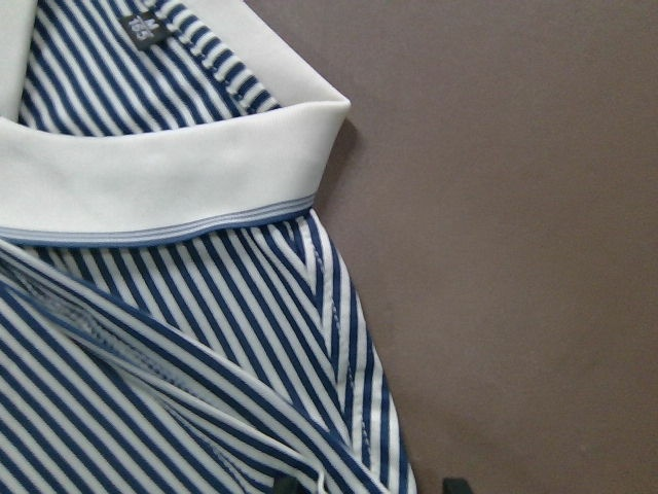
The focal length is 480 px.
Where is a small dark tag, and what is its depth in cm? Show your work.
Position in the image: (145, 28)
Opposite edges: (130, 37), (157, 19)
Size in the image = sqrt((157 - 130)**2 + (37 - 19)**2) = 32 px
Real size ~ 1.2 cm
Distance = focal length * real size / size in the image = 480 * 1.2 / 32 = 18.0 cm
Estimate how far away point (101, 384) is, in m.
0.160
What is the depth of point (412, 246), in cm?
17.2
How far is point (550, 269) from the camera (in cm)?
17.0
